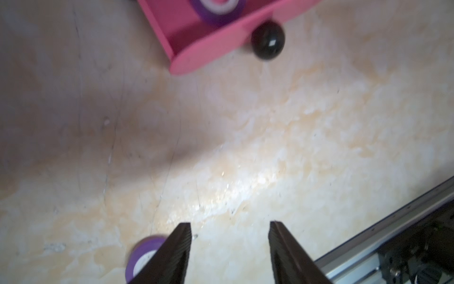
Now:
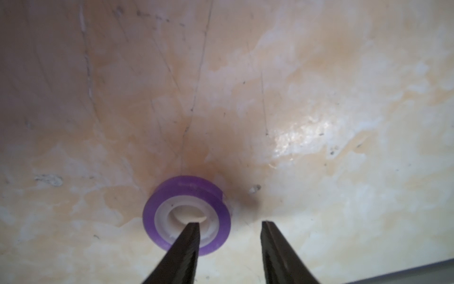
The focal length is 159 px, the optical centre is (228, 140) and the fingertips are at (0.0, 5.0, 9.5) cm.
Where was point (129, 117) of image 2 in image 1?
[125, 202]
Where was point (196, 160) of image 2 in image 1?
[161, 223]
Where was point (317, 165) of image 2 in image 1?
[226, 220]
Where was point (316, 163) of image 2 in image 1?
[225, 219]
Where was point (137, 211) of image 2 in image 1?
[117, 263]
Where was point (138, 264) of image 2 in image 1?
out of view
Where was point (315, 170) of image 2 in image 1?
[225, 222]
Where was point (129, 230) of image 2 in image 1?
[108, 279]
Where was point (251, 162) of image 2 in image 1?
[192, 222]
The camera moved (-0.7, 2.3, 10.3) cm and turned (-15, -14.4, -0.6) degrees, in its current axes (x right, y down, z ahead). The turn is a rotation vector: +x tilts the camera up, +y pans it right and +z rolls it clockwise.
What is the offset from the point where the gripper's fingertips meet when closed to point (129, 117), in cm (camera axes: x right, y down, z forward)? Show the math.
Same point in image 1: (125, 202)
Lens distortion: small
Without the rotation = (125, 202) rotated by (15, 14.4, 0.6) degrees = (178, 153)
Shift in x = 178 - 129 = 49 px
Pixels from centre = 178 - 228 = -50 px
Depth = (focal length × move right - pixels from centre × move ahead) / shift = (159 × (-0.7) - (-50) × 10.3) / 49 = (-111.3 - (-515)) / 49 = 403.7 / 49 = 8.2 cm
Right of the camera = (x - centre x) × depth / focal length = (129 - 228) × 8.2 / 159 = -5.1 cm
Down from the camera = (y - centre y) × depth / focal length = (117 - 140) × 8.2 / 159 = -1.2 cm
From the fingertips = (right, down, depth) - fingertips = (-5.1, -1.2, 8.2) - (0.0, 5.0, 9.5) = (-5.1, -6.2, -1.3) cm
Between the fingers? no
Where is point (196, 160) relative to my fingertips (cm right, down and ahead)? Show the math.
Same point in image 1: (161, 223)
Lens distortion: small, but non-square pixels can throw off triangulation
Depth by eye ≈ 9.3 cm
Right of the camera = (x - centre x) × depth / focal length = (196 - 228) × 9.3 / 159 = -1.9 cm
Down from the camera = (y - centre y) × depth / focal length = (160 - 140) × 9.3 / 159 = 1.2 cm
From the fingertips = (right, down, depth) - fingertips = (-1.9, 1.2, 9.3) - (0.0, 5.0, 9.5) = (-1.9, -3.8, -0.2) cm
Between the fingers? no
